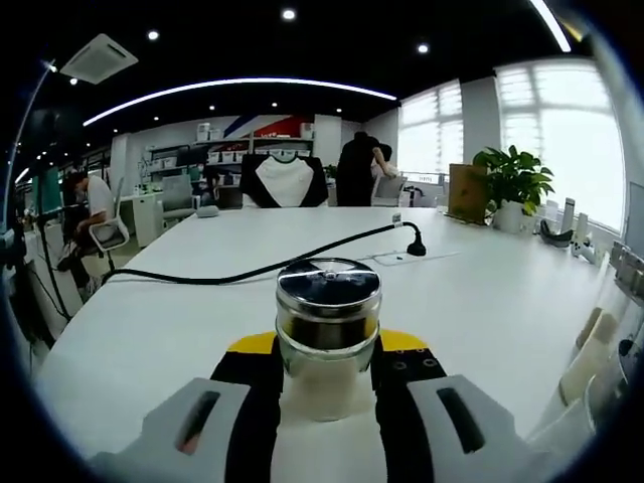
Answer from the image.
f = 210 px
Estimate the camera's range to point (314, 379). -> Estimated at 8.5 centimeters.
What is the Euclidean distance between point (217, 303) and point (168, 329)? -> Approximately 6.4 centimeters.
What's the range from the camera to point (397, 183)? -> It's roughly 221.1 centimeters from the lens.
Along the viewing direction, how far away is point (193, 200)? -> Close to 251.0 centimeters.
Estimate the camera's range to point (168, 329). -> Around 13.9 centimeters.
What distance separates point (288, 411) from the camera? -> I'd say 9.2 centimeters.
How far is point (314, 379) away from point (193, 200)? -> About 314.7 centimeters apart.
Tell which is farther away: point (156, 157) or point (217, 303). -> Point (156, 157), by depth.
